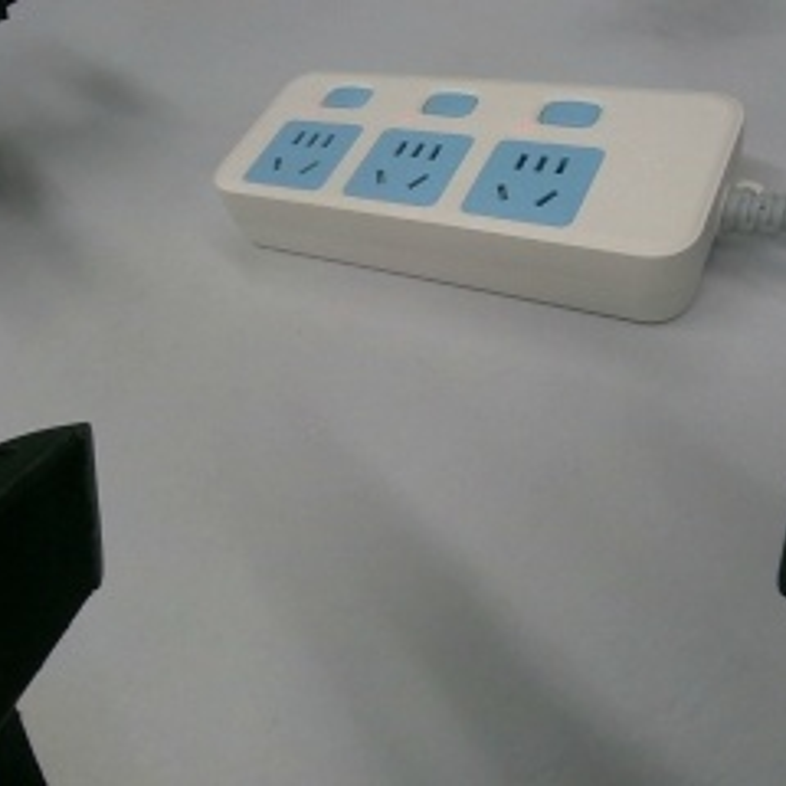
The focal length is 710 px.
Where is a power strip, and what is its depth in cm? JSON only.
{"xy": [532, 191], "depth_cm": 20.9}
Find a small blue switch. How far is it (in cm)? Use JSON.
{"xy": [345, 96], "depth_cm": 26.5}
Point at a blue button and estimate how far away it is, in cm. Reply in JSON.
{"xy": [568, 112], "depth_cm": 22.5}
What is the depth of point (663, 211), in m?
0.192
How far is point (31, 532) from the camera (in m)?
0.076
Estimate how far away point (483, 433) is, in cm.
20.2
